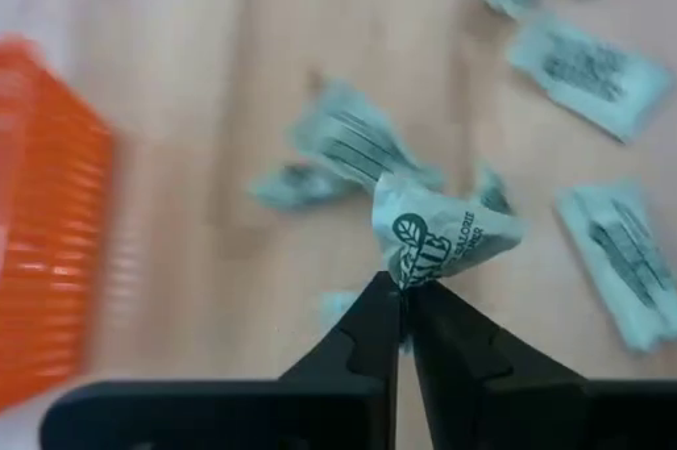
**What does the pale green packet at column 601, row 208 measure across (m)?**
0.026 metres

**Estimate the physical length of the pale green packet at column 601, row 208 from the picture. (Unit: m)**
0.059 metres

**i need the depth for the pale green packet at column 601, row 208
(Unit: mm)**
158 millimetres

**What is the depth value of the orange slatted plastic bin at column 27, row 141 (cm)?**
16.5 centimetres

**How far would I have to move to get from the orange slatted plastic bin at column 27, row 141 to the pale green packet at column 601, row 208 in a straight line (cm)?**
22.2 centimetres

